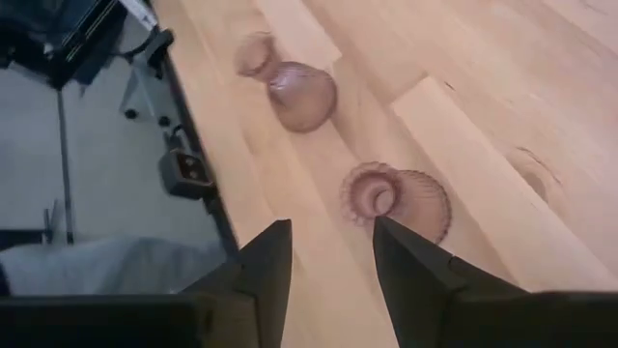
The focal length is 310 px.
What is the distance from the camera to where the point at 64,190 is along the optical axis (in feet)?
7.253

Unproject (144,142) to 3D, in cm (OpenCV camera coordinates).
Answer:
(-96.0, -19.5, 184.9)

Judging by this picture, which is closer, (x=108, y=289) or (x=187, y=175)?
(x=187, y=175)

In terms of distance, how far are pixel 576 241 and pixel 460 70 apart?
14.7 cm

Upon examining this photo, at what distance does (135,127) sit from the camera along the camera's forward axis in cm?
193.4

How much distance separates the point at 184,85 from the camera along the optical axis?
1.436 ft

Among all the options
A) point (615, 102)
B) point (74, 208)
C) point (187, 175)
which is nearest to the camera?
point (615, 102)

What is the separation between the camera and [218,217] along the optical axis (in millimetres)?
345

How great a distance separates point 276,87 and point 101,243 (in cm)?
65.4

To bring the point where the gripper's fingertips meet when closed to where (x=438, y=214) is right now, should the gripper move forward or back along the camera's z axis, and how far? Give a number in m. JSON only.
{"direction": "forward", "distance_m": 0.128}

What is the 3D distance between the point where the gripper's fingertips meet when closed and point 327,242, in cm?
17.4

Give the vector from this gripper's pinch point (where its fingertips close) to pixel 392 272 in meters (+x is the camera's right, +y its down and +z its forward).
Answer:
(0.014, 0.009, -0.021)

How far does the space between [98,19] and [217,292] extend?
707 millimetres

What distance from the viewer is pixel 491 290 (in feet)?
0.193

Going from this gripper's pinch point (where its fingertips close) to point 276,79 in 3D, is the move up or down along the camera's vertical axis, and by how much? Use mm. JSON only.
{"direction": "up", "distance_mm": 100}

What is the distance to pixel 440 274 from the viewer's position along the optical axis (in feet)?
0.216

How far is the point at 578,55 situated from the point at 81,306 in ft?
0.976

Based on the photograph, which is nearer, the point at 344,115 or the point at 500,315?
the point at 500,315

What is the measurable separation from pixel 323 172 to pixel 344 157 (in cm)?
2.5

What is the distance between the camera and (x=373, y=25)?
0.305 m

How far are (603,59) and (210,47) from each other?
40.9cm

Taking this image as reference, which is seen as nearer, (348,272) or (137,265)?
(348,272)

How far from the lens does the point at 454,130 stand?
0.806 ft

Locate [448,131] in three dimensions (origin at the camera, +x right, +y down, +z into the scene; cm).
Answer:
(11.3, -3.4, 24.8)

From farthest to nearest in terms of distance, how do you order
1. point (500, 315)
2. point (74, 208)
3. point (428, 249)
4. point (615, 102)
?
point (74, 208) → point (615, 102) → point (428, 249) → point (500, 315)

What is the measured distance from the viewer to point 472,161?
0.768 feet

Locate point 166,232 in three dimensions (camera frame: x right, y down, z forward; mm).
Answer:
(-703, 286, 1571)
